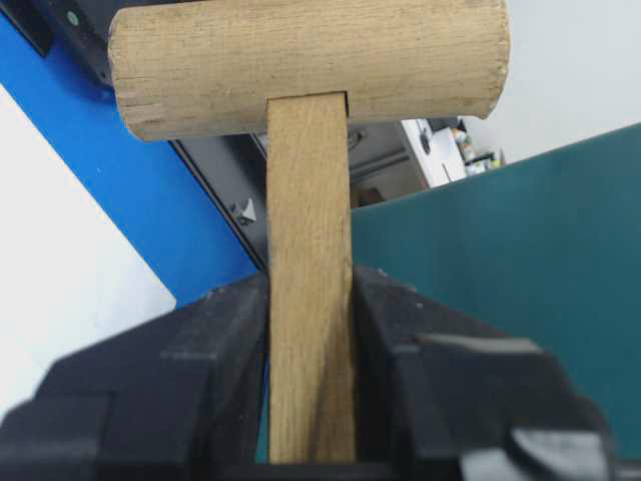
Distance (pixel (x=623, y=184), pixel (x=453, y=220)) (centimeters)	16.3
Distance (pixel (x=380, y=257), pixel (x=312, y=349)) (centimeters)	55.4
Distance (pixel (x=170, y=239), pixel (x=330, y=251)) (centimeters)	42.0
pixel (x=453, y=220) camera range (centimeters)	67.1
